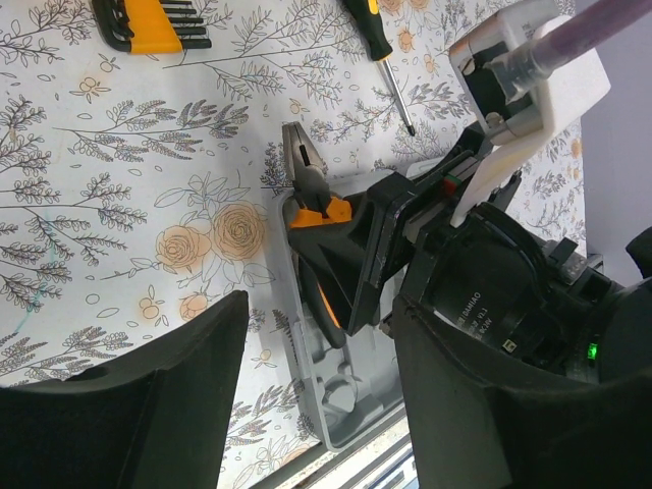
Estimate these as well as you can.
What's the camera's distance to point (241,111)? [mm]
264 mm
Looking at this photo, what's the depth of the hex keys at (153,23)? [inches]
8.7 in
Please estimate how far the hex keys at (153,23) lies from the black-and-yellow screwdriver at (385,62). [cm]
19.5 cm
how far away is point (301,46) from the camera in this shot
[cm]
29.0 cm
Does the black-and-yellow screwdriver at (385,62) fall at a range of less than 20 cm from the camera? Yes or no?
no
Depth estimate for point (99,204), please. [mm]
215 mm
